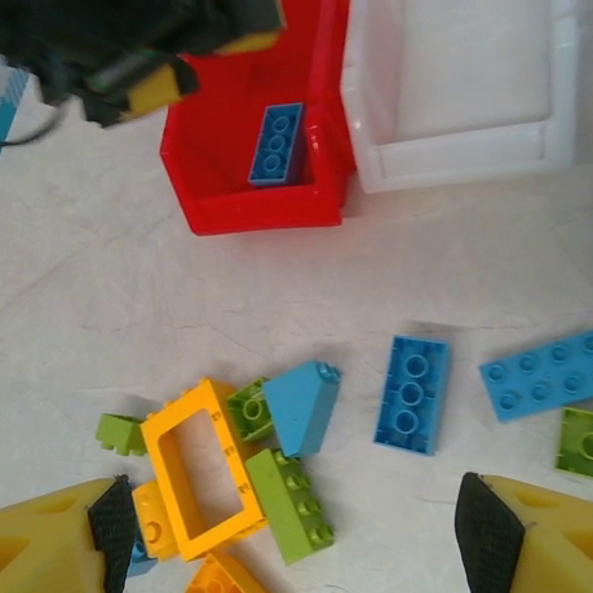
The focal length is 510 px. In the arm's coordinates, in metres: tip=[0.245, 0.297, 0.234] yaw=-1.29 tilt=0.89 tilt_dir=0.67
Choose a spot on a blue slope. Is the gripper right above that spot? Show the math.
Blue slope: pixel (301, 405)
Spot straight below the gripper: (464, 495)
Error right in the image ≈ -0.083 m
Error up in the image ≈ 0.053 m
Image right, in the arm's axes = (cos(yaw), sin(yaw)) = (cos(-1.29), sin(-1.29)) = (0.277, -0.961)
Image up, in the arm's axes = (-sin(yaw), cos(yaw)) = (0.961, 0.277)
Move = error right × image right + error up × image up = -0.083 × (0.277, -0.961) + 0.053 × (0.961, 0.277) = (0.028, 0.094) m
Target = tip + move = (0.245, 0.297) + (0.028, 0.094) = (0.273, 0.391) m
Distance to move = √(0.028² + 0.094²) = 0.098 m
Lined up (within 0.02 m)? 0.098 ≥ 0.02, so no
